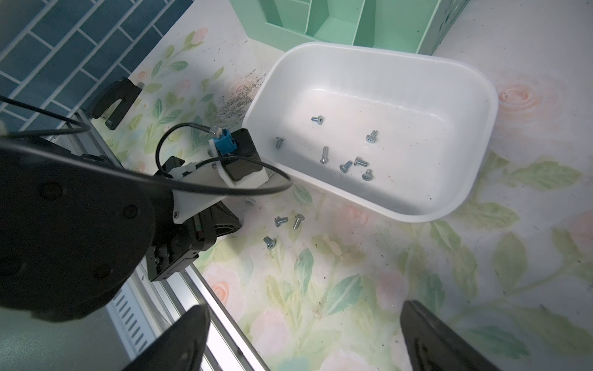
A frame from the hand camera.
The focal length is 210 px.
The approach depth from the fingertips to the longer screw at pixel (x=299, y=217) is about 16.8 centimeters.
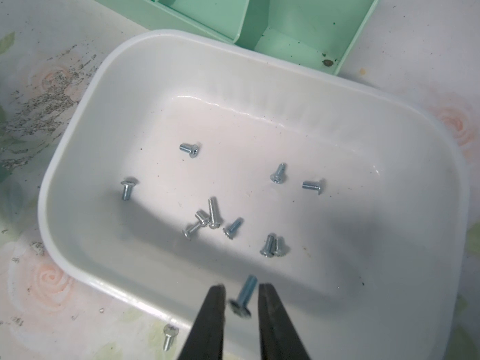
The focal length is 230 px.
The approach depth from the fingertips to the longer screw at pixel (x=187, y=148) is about 13.2 centimeters.
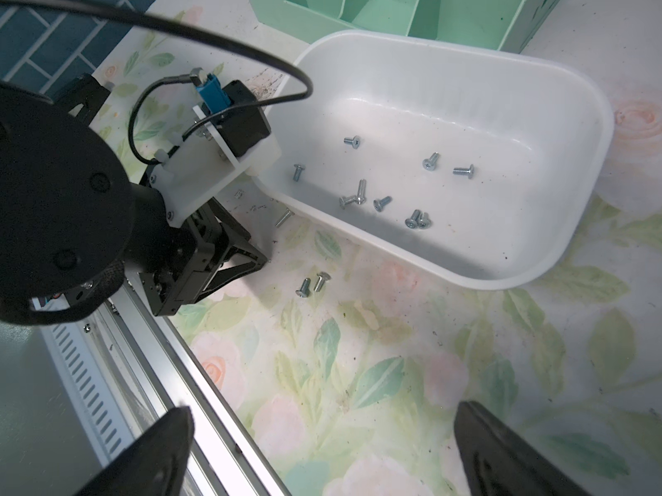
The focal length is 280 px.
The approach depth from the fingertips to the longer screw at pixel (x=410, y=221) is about 17.9 centimeters.
